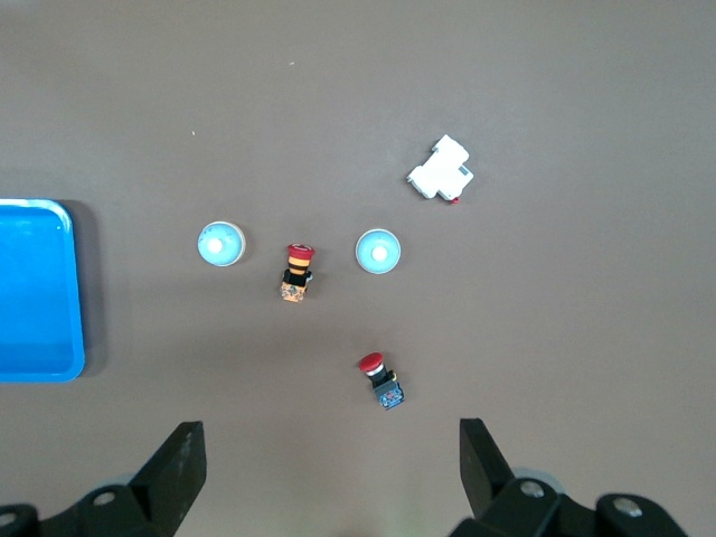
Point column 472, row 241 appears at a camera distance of 62.6 cm.
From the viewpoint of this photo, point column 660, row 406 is 66.3 cm away.
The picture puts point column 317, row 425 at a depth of 66.8 cm.
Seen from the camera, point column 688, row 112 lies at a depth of 59.8 cm.
